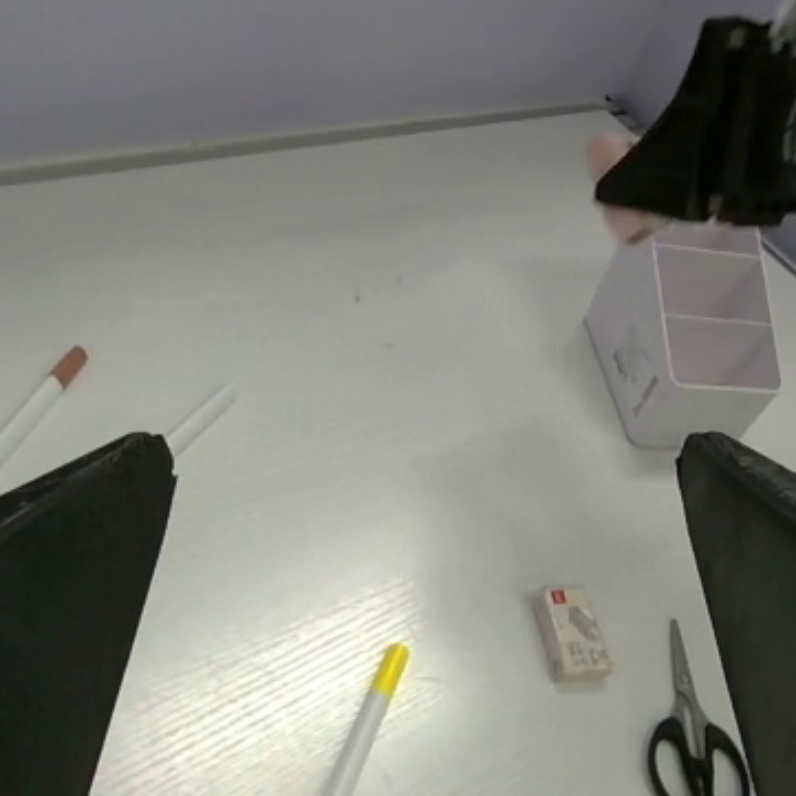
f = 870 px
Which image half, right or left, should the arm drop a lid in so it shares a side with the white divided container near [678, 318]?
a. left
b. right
b. right
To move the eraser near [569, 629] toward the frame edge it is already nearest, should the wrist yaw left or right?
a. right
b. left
b. left
